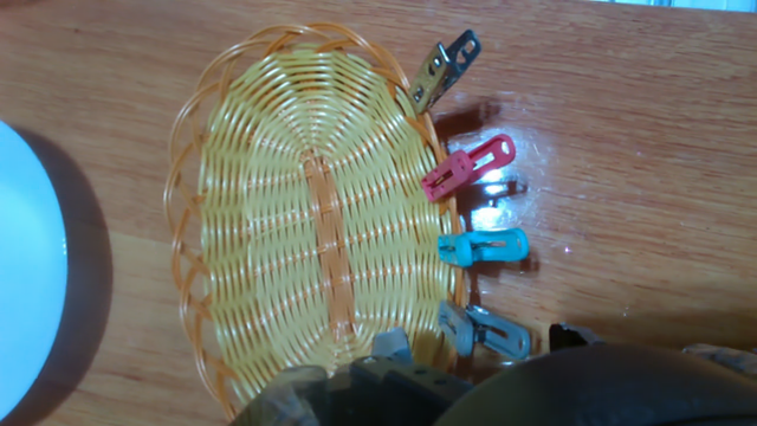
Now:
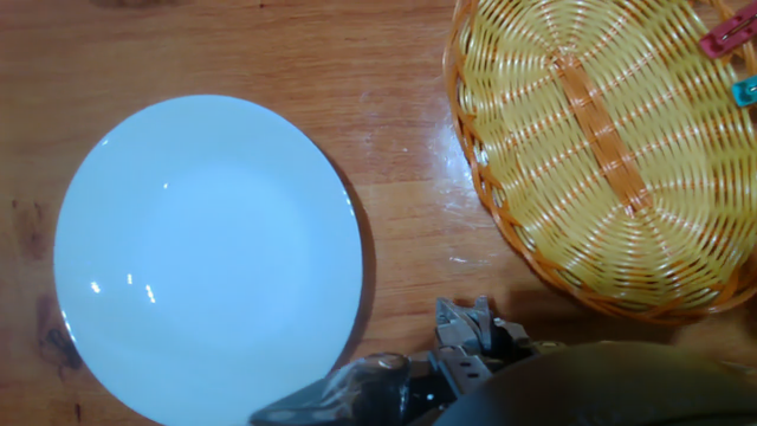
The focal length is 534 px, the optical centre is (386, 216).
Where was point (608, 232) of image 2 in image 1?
[308, 353]
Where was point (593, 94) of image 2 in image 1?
[334, 204]
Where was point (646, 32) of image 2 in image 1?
[394, 158]
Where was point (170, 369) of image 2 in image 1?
out of view
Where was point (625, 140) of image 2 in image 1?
[349, 259]
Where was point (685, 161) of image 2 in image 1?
[397, 298]
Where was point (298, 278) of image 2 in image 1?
[34, 310]
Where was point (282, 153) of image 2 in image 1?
[36, 182]
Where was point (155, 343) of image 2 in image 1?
out of view
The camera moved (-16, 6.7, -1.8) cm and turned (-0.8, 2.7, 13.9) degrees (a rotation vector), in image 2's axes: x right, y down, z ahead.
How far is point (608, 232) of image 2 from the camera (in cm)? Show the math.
Same point in image 1: (308, 353)
Lens distortion: small
With the camera's turn undone = (308, 353) rotated by (0.8, -2.7, -13.9) degrees = (317, 364)
Parallax in x = 317 - 608 = -291 px
Pixels from centre = 317 - 386 = -69 px
Depth = (focal length × move right - pixels from centre × move ahead) / parallax = (534 × (-16) - (-69) × (-1.8)) / (-291) = (-8544 - 124.2) / (-291) = -8668.2 / (-291) = 29.8 cm
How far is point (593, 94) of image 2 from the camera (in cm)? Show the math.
Same point in image 1: (334, 204)
Lens distortion: small
With the camera's turn undone = (334, 204) rotated by (0.8, -2.7, -13.9) degrees = (306, 212)
Parallax in x = 306 - 593 = -287 px
Pixels from centre = 306 - 386 = -80 px
Depth = (focal length × move right - pixels from centre × move ahead) / parallax = (534 × (-16) - (-80) × (-1.8)) / (-287) = (-8544 - 144) / (-287) = -8688 / (-287) = 30.3 cm
